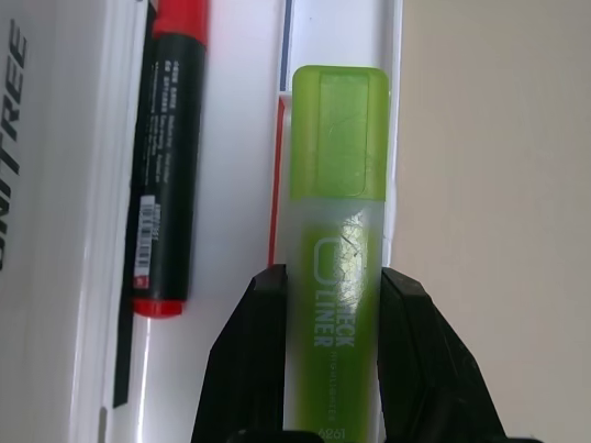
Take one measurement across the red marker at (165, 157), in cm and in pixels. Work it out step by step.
True size ≈ 1.7 cm
Edges: (143, 156), (195, 160)
Apparent size = √((195 - 143)² + (160 - 156)²) = 52 px
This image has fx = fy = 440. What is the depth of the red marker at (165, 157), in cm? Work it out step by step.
Distance from the camera = focal length × true size / apparent size = 440 × 1.7 / 52 = 14.4 cm
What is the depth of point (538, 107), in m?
0.145
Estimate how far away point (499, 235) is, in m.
0.143
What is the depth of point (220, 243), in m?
0.150
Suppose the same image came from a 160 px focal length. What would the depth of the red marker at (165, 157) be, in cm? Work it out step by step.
Distance from the camera = focal length × true size / apparent size = 160 × 1.7 / 52 = 5.2 cm
